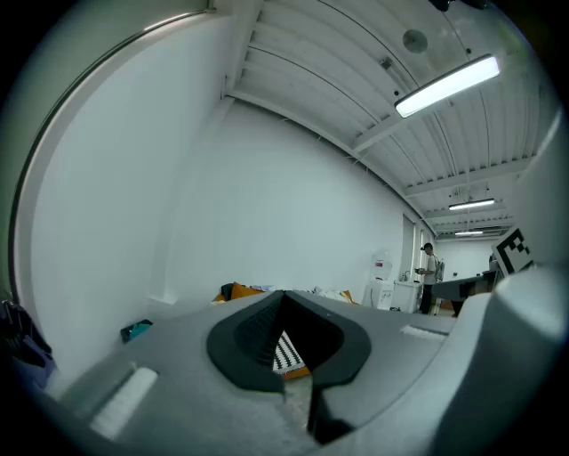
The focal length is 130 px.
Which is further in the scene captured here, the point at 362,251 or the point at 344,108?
the point at 362,251

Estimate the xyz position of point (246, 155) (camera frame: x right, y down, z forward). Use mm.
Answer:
(-421, -787, 1344)

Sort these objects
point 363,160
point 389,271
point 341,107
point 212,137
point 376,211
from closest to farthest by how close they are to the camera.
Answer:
point 212,137
point 341,107
point 389,271
point 363,160
point 376,211

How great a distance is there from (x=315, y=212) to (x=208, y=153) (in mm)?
1368

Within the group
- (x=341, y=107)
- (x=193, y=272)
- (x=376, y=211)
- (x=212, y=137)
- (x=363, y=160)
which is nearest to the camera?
(x=193, y=272)

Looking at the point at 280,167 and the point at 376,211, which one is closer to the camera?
the point at 280,167

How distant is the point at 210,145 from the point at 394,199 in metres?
3.544

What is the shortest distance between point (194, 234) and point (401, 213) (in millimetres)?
3940

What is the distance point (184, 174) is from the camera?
3.471 feet

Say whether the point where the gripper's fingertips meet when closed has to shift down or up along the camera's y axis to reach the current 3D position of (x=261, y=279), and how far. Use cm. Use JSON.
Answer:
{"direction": "down", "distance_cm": 47.3}

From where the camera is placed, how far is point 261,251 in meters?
1.315

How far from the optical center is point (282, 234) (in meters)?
1.417

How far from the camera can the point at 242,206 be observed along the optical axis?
1282 mm

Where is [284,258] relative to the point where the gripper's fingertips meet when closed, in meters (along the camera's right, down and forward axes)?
(-0.018, 0.285, 1.289)

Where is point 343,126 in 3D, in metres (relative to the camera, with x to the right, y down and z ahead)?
(0.864, -1.475, 1.614)

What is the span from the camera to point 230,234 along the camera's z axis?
3.986 ft

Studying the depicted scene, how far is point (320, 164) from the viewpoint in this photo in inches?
68.15

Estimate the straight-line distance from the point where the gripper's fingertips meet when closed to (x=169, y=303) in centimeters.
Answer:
138.4

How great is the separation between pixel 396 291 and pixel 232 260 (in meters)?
3.041

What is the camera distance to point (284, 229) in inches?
56.29

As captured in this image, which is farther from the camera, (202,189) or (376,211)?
(376,211)

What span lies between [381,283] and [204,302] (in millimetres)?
2200

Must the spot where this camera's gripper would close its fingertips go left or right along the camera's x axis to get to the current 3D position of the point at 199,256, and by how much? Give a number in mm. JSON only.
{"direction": "left", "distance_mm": 784}

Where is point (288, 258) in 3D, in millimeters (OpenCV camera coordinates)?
(38, 343, 1418)

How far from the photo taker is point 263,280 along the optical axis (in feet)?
4.232

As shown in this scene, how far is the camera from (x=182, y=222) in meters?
1.049

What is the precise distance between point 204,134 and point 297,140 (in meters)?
1.147
